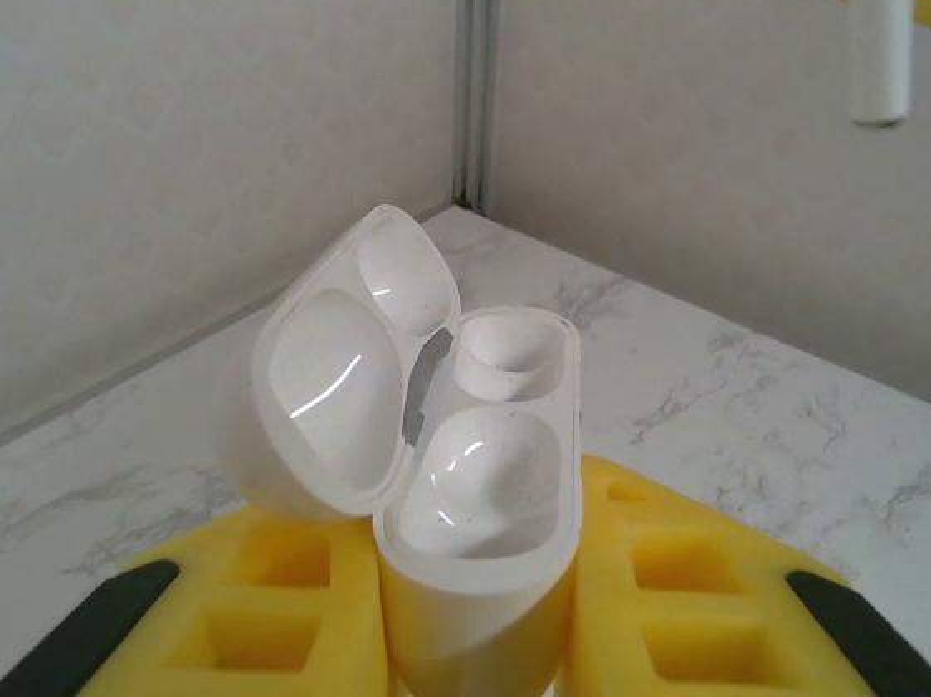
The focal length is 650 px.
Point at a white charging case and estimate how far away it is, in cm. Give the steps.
Position in the image: (372, 402)
Edges: (297, 281), (568, 597)
Apparent span = √((568 - 297)² + (597 - 281)²) = 416 px
Real span ≈ 4.4 cm
Depth = focal length × real span / apparent span = 650 × 4.4 / 416 = 6.9 cm
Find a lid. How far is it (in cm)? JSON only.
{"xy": [321, 430], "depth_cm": 6.6}
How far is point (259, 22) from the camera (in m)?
0.52
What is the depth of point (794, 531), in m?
0.42
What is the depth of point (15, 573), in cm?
37.6
